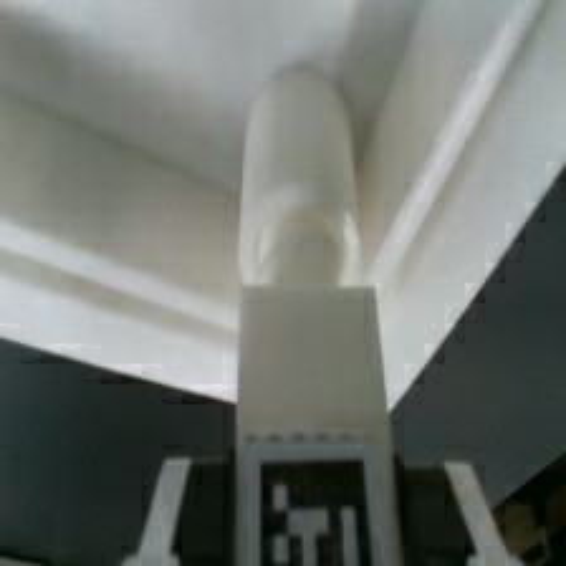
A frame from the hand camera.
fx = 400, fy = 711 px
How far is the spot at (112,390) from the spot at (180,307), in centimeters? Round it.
around 10 cm
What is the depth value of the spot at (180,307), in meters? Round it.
around 0.12 m
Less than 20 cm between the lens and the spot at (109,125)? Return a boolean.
true
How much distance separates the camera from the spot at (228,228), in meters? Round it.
around 0.13 m
